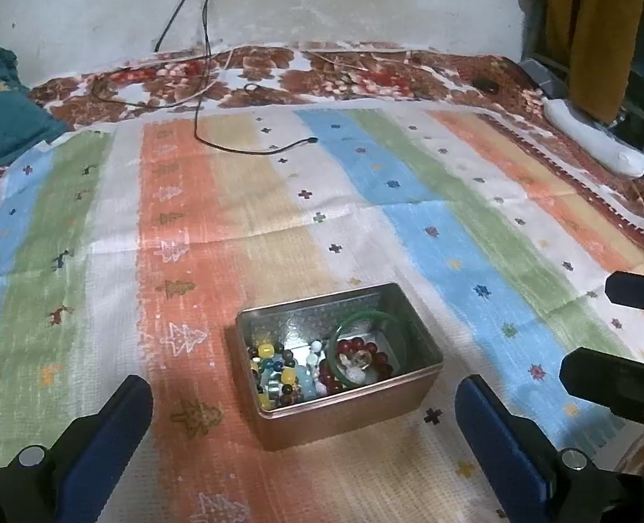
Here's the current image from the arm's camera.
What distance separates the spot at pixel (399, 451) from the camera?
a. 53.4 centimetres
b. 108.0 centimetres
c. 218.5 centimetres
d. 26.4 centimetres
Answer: d
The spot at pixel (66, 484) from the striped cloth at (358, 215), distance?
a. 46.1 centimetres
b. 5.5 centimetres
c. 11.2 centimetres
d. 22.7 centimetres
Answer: a
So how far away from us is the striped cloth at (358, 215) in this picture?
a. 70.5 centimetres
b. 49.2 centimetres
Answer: b
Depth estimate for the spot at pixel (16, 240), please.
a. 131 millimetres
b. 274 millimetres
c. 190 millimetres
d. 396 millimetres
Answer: d
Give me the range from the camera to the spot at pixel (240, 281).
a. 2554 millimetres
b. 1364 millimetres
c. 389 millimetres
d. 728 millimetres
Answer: c
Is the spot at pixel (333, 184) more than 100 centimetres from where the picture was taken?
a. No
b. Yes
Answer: a
